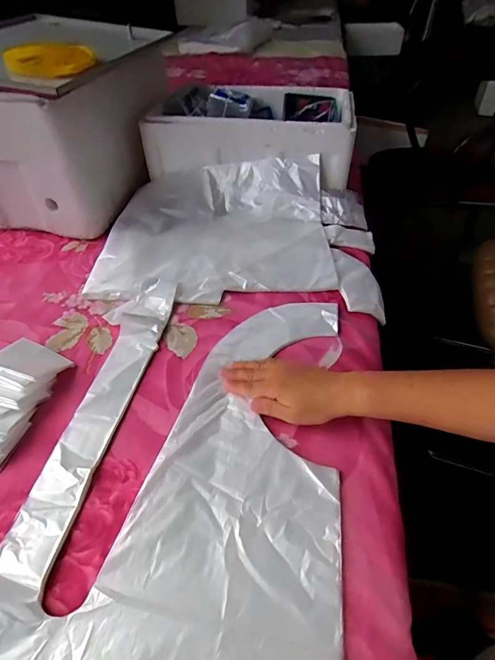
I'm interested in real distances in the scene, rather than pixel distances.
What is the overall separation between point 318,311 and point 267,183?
286 millimetres

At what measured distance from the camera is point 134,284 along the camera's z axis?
0.58 meters

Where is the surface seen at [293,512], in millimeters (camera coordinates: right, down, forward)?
(45, 178, 370)

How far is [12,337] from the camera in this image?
1.760ft

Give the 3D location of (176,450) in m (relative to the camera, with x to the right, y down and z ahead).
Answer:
(-0.077, 0.130, 0.411)

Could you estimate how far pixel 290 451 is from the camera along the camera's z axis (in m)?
0.41

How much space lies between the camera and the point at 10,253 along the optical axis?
668 mm

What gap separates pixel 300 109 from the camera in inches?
31.45

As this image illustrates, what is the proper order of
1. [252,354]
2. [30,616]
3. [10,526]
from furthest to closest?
[252,354] → [10,526] → [30,616]

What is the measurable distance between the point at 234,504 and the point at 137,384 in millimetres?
191

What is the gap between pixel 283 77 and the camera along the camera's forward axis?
1437mm

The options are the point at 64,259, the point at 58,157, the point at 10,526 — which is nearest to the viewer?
the point at 10,526

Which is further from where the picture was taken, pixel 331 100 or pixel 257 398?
pixel 331 100

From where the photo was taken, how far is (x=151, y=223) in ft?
2.24

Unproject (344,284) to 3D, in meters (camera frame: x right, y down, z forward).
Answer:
(0.151, -0.071, 0.591)

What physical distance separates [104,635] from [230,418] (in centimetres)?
22.0

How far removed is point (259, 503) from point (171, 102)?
735mm

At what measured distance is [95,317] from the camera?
56.2 centimetres

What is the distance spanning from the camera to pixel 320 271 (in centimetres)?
60.9

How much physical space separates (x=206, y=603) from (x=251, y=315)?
1.157 feet

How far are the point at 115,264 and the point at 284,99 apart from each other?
0.50 meters

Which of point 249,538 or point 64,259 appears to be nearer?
point 249,538

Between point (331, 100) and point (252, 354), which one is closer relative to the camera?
point (252, 354)
